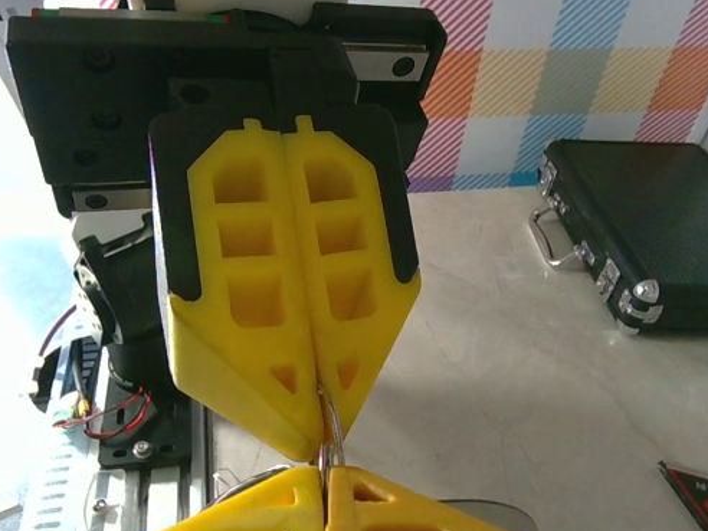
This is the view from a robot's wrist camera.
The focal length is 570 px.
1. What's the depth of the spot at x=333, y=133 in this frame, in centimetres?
The depth is 11.9cm.
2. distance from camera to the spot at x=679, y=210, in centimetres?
About 63.4cm.
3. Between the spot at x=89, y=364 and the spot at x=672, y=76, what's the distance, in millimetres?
They're about 806mm apart.
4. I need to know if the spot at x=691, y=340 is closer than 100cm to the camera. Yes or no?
yes
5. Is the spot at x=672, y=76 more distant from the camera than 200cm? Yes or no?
no
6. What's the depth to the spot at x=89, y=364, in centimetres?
48.9cm.
